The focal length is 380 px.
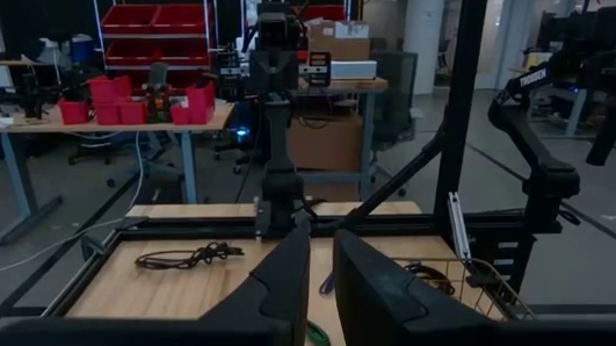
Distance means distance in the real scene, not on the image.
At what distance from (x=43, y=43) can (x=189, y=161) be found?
8.776 feet

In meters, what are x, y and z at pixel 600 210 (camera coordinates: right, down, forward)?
(2.292, 0.297, 3.007)

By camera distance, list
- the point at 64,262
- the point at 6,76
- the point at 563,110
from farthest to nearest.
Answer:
the point at 563,110 → the point at 6,76 → the point at 64,262

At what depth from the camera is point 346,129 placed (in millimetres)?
2520

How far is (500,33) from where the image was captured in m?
5.129

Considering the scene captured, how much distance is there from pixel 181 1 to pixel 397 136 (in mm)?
2748

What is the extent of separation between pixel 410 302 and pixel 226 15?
426.9 cm

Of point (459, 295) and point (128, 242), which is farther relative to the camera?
point (128, 242)

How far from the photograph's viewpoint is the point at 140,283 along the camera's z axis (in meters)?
0.681

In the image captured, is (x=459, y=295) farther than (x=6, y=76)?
No

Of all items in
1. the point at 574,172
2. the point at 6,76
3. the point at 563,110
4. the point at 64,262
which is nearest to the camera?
the point at 574,172

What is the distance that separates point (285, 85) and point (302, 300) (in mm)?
533

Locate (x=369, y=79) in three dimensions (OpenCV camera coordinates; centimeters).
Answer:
(37.4, -57.1, 233.8)

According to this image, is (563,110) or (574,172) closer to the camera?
(574,172)

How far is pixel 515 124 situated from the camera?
97.1 cm

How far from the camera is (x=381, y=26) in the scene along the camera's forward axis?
4987 millimetres

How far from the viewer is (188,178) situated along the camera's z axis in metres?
2.620

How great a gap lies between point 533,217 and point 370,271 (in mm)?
932

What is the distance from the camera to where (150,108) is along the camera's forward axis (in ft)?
7.163

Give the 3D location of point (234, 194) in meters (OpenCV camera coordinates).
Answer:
(-0.641, 0.188, 3.261)

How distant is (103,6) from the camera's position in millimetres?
4000

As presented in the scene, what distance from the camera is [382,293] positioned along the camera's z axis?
0.226ft

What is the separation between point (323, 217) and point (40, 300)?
1849 mm
